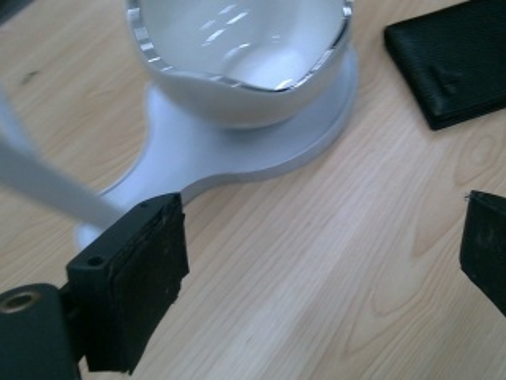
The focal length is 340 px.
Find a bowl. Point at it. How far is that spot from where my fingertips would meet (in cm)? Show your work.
Where the fingertips would meet: at (315, 213), depth: about 11.4 cm
Bowl: at (241, 56), depth: about 27.0 cm
Forward = object depth - fingertip depth = 27.0 - 11.4 = 15.6 cm
Right of the fingertips: about -4.5 cm
Down from the fingertips: about -11.3 cm
Straight-line distance = sqrt(forward^2 + right^2 + down^2) = sqrt(15.6^2 + (-4.5)^2 + (-11.3)^2) = 19.8 cm
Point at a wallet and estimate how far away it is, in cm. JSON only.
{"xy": [487, 54], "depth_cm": 24.1}
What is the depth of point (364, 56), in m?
0.277
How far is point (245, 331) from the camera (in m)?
0.206
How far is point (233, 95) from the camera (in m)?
0.182
